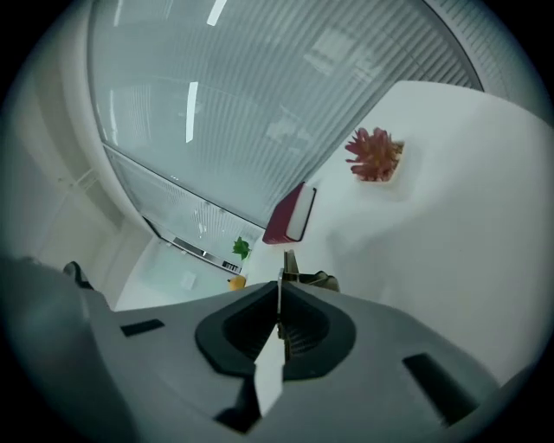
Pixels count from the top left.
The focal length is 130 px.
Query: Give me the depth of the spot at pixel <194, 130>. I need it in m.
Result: 0.393 m
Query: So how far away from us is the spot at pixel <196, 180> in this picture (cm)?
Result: 60.3 cm
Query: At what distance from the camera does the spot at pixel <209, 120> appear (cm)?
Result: 36.0 cm
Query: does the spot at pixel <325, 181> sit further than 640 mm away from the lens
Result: no
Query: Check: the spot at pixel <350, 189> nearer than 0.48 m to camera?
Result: yes
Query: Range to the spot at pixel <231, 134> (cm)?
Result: 39.8 cm
